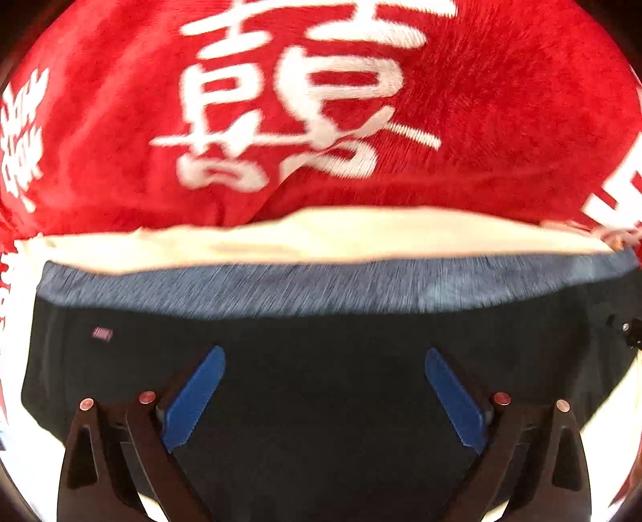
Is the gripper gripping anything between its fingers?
No, nothing is gripped between its fingers.
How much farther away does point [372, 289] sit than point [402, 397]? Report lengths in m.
0.031
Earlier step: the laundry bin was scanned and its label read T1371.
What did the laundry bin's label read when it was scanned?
T1371
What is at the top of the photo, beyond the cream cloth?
It is a red plush fabric with large white characters on it.
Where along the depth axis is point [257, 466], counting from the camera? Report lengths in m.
0.120
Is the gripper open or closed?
It is open.
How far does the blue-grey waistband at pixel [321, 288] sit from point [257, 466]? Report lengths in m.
0.131
